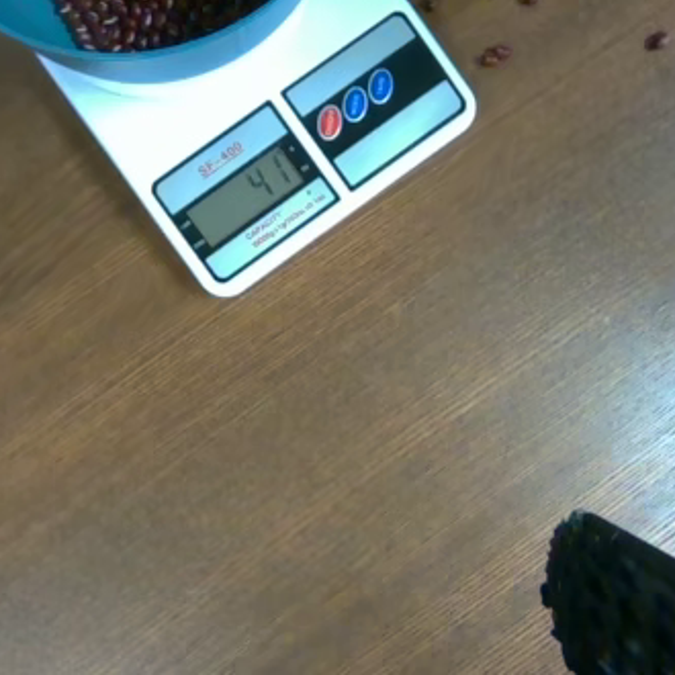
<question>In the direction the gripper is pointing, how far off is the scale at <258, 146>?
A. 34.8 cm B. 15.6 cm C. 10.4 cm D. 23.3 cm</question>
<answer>D</answer>
